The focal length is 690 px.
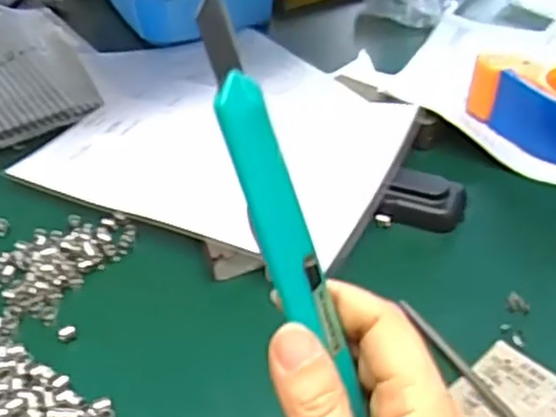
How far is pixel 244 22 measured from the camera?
850 millimetres

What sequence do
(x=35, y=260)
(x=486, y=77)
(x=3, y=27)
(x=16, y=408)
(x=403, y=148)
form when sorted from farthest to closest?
(x=3, y=27)
(x=486, y=77)
(x=403, y=148)
(x=35, y=260)
(x=16, y=408)

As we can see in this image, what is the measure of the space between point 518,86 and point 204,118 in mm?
298

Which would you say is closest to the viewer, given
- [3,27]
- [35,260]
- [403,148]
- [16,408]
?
[16,408]

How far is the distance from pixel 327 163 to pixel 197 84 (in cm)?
23.1

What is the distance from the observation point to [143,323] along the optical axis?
47.8 cm

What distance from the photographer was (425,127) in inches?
24.56

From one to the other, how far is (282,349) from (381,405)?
1.64 inches

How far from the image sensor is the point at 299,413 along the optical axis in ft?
0.69

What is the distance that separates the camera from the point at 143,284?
50.7cm

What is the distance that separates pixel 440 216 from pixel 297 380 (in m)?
0.36

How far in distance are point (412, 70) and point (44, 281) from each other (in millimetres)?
456

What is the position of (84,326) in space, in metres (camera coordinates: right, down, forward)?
(-0.134, 0.081, 0.475)

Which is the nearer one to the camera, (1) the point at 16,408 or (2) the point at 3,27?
(1) the point at 16,408

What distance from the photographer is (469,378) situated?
428mm

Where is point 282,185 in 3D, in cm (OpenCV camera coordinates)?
(0.2, -0.7, 22.0)

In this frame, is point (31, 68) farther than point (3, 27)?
No

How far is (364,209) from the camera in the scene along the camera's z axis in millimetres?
529

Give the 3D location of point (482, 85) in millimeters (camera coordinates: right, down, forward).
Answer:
(197, -119, 663)

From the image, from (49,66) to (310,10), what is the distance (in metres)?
0.36

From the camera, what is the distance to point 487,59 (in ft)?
2.19

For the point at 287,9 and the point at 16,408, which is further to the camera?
the point at 287,9

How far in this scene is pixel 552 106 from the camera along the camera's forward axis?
1.997ft
